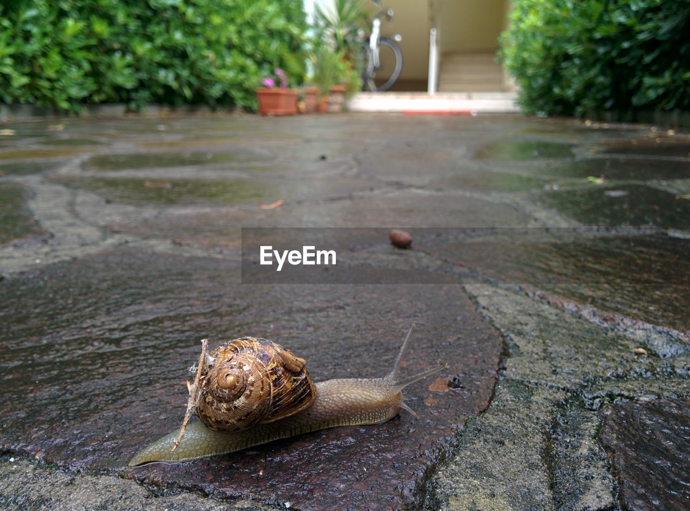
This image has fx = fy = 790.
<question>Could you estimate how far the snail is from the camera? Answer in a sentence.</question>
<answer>Looking through the camera, the snail is about 21.3 cm away.</answer>
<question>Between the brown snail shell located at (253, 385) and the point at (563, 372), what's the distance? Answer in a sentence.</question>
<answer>The estimated distance from the point at (563, 372) to the brown snail shell located at (253, 385) is 9.2 cm.</answer>
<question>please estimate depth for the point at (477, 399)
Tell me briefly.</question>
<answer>The depth of the point at (477, 399) is 22.5 cm.</answer>
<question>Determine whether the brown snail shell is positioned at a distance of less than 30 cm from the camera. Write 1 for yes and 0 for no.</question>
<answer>1</answer>
